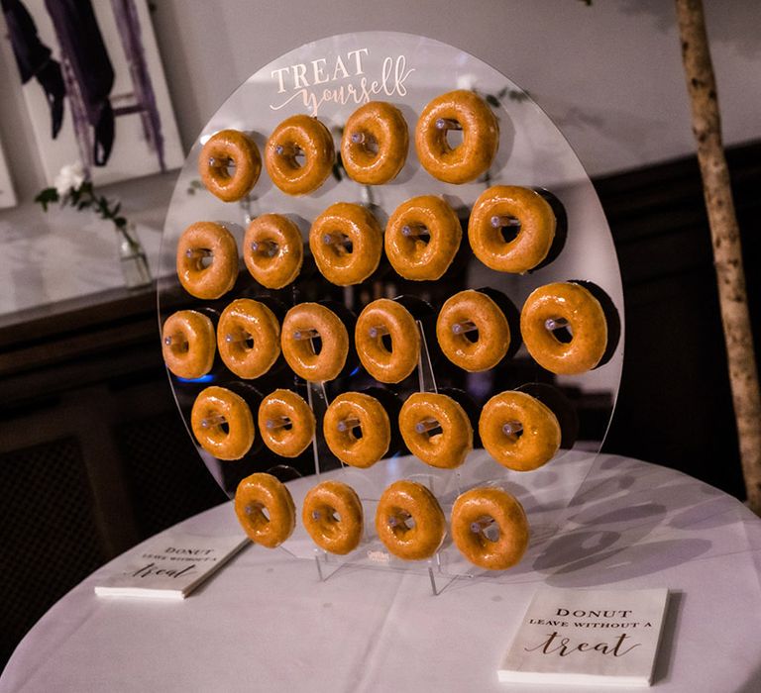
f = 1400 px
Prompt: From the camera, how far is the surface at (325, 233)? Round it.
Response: Close to 5 ft.

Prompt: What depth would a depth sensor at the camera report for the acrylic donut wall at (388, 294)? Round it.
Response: The camera is 5 ft from the acrylic donut wall at (388, 294).

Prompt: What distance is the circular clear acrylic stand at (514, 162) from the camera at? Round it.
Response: 5 ft, roughly.

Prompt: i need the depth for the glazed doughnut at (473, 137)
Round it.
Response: Depth: 5 ft.

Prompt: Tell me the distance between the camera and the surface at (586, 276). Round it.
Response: I'd estimate 5 ft.

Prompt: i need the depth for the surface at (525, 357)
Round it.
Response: It's roughly 5 ft from the lens.

